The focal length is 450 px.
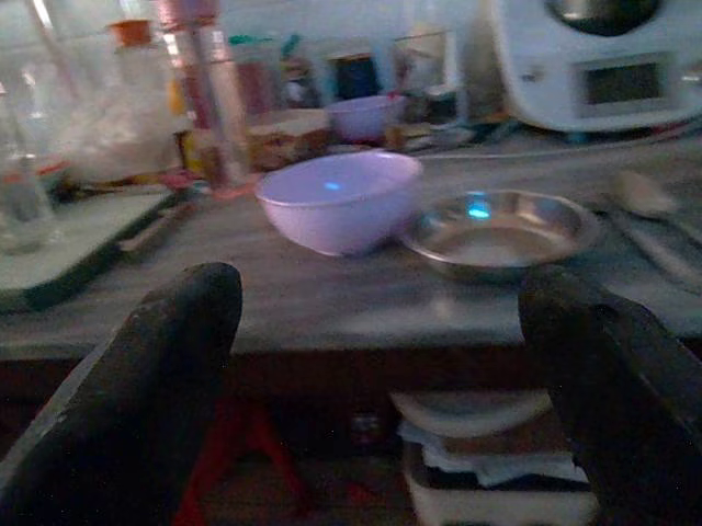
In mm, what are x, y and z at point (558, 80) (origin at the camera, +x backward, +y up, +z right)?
(-584, 238, 269)

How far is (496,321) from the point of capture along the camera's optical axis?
0.288 m

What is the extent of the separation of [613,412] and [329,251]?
1.027 ft

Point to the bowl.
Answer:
(339, 197)

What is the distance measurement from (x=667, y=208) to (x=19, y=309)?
21.85 inches

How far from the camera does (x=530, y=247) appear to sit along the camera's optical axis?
334 mm

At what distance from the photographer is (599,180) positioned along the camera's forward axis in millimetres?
430

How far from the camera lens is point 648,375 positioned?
6.2 cm

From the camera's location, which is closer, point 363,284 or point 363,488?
point 363,284

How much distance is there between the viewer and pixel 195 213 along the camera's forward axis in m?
0.563

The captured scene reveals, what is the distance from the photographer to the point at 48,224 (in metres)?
0.485

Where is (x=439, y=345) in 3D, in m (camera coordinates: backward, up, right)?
(-0.295, -0.055, 0.056)

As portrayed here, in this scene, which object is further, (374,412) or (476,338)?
(374,412)

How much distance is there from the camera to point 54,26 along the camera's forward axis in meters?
0.836

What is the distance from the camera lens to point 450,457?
0.736 metres

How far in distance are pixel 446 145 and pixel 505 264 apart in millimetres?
357

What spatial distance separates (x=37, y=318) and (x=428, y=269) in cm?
33.6

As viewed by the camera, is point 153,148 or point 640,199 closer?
point 640,199
